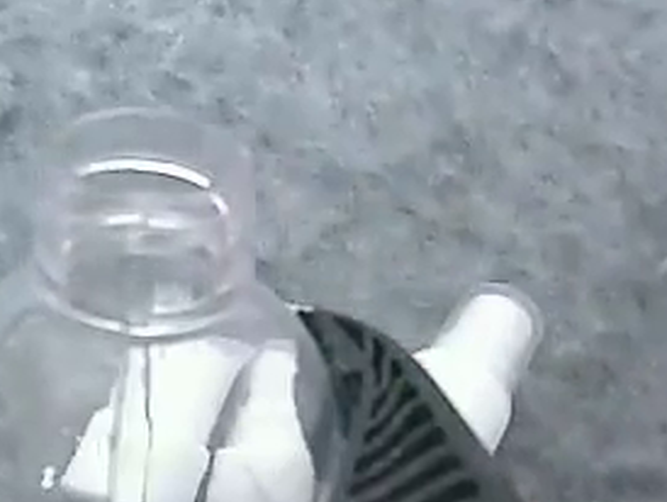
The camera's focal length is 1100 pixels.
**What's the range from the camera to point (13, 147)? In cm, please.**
Approximately 23.3cm

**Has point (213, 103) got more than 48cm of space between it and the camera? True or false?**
False

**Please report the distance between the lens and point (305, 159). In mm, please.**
Approximately 254mm

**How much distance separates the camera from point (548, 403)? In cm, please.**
Approximately 25.6cm

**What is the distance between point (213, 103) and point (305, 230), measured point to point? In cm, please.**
Approximately 3.6cm

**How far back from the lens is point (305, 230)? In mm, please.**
Approximately 250mm

